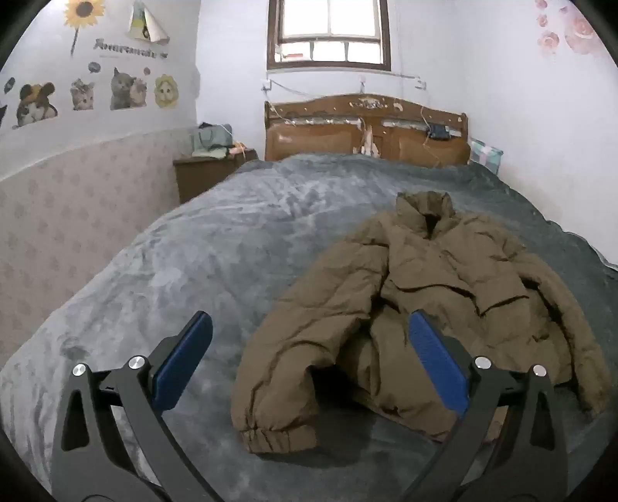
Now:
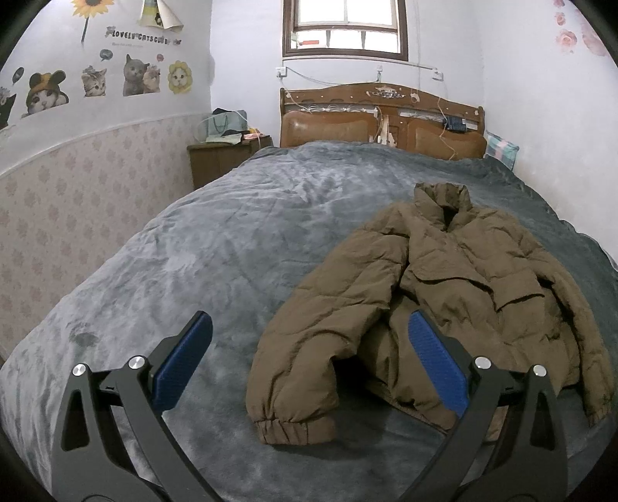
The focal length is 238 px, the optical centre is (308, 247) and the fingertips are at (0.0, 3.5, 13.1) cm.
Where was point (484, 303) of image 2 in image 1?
[466, 309]
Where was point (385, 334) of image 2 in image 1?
[366, 344]
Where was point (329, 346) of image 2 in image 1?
[306, 356]
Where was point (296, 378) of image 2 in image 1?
[275, 388]
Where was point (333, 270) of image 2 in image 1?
[314, 282]
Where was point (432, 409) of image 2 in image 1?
[417, 415]
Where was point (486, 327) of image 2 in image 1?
[468, 332]
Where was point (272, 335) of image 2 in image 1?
[254, 347]
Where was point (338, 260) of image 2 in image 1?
[320, 272]
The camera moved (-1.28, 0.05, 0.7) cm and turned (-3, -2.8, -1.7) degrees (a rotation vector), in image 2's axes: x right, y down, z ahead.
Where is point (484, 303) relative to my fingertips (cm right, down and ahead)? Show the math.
Match in image 1: (466, 309)
Lens distortion: too large to triangulate
Depth by eye ≈ 24.6 cm
Right of the camera ≈ 23.4 cm
Down from the camera ≈ 7.5 cm
Offset = (right, down, depth) − fingertips = (23.4, 7.5, 24.6) − (0.0, 3.5, 13.1) = (23.4, 4.0, 11.5) cm
Between the fingers? no
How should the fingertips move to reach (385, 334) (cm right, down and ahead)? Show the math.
Match in image 1: (366, 344)
Lens distortion: too large to triangulate
Depth by eye ≈ 25.9 cm
Right of the camera ≈ 9.2 cm
Down from the camera ≈ 10.5 cm
Offset = (right, down, depth) − fingertips = (9.2, 10.5, 25.9) − (0.0, 3.5, 13.1) = (9.2, 7.0, 12.8) cm
Between the fingers? no
